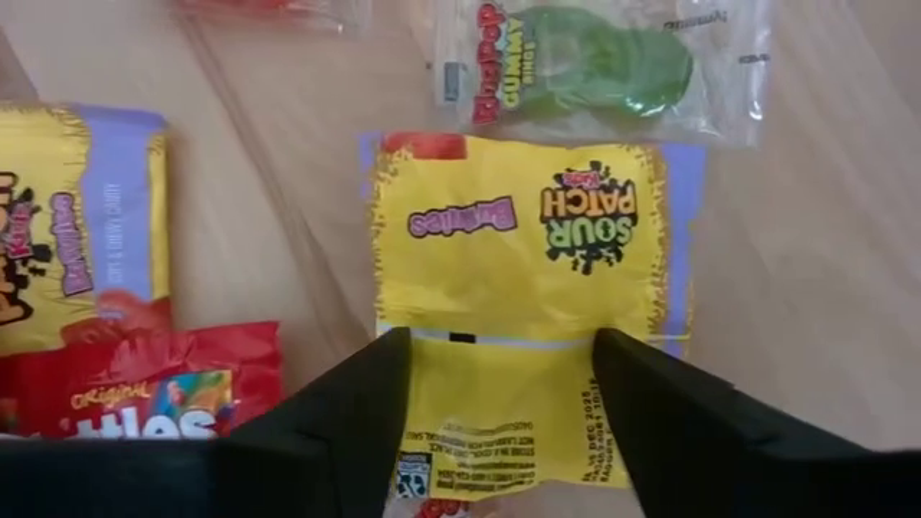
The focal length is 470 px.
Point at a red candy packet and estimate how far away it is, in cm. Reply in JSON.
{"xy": [159, 386], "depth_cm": 10.4}
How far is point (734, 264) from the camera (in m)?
0.108
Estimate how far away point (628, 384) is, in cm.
8.9
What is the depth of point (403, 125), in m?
0.112
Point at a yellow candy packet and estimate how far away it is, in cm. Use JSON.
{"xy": [533, 235], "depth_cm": 9.7}
